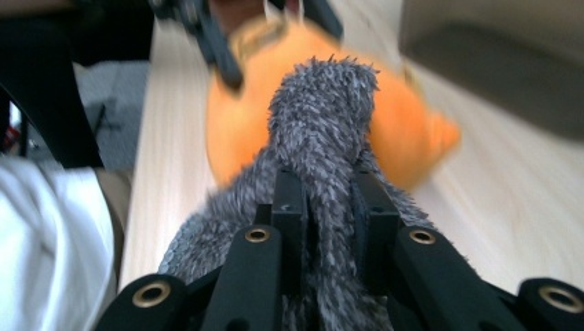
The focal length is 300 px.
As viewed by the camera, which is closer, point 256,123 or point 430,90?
point 256,123

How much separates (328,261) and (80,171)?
36.1 centimetres

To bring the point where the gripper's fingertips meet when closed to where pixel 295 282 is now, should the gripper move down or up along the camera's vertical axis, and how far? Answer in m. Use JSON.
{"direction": "down", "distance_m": 0.022}

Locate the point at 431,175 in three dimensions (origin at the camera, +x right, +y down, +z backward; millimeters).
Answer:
(100, 8, -214)

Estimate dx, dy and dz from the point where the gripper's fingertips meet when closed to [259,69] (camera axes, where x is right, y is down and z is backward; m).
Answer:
(-0.025, -0.055, -0.039)

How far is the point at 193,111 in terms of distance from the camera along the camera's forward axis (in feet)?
0.895

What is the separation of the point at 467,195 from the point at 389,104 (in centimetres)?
11.7

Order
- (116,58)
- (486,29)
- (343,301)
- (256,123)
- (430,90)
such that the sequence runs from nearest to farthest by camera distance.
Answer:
(343,301)
(256,123)
(430,90)
(486,29)
(116,58)

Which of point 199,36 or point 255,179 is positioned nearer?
point 255,179

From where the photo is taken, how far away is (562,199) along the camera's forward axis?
197 mm

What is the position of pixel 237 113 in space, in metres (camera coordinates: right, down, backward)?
(-0.026, -0.025, -0.146)

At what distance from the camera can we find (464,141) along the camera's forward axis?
234mm

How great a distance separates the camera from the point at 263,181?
0.091m

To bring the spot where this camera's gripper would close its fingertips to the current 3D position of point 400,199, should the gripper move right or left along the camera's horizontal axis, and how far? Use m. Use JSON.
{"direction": "right", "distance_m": 0.024}

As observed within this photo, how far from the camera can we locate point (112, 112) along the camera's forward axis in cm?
136.4

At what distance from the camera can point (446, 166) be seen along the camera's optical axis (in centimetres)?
22.0

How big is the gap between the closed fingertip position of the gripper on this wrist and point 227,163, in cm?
4.9

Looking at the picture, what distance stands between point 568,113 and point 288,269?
0.296 meters

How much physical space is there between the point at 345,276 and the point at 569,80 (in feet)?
1.084

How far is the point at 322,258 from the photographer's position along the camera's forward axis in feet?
0.249

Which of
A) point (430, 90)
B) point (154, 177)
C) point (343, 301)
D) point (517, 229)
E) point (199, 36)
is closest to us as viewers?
point (343, 301)

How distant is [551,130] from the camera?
23.6 cm

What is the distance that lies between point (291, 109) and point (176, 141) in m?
0.175

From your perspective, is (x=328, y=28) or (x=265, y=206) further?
(x=328, y=28)

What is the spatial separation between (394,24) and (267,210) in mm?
361

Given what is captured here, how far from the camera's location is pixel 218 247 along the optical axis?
82mm

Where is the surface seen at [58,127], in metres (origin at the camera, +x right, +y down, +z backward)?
(-0.334, -0.054, -0.425)
